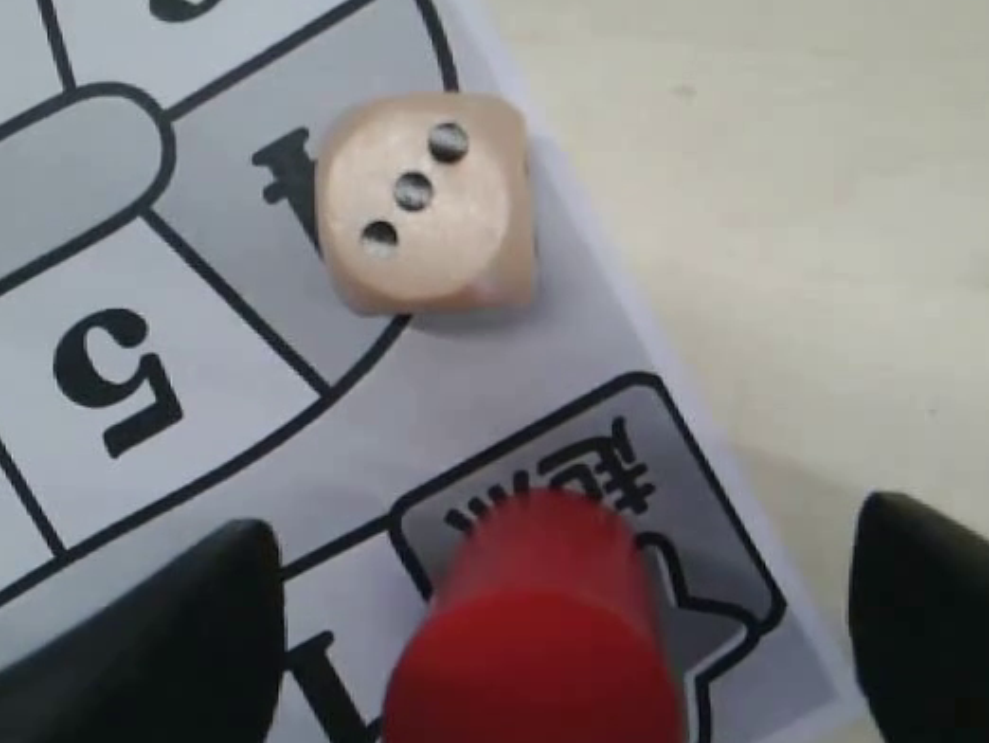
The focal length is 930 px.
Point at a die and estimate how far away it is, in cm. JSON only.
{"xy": [423, 184], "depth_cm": 13.0}
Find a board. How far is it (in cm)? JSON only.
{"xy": [148, 370], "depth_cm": 16.3}
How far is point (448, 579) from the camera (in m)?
0.126
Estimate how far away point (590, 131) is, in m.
0.157
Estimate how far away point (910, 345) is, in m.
0.157
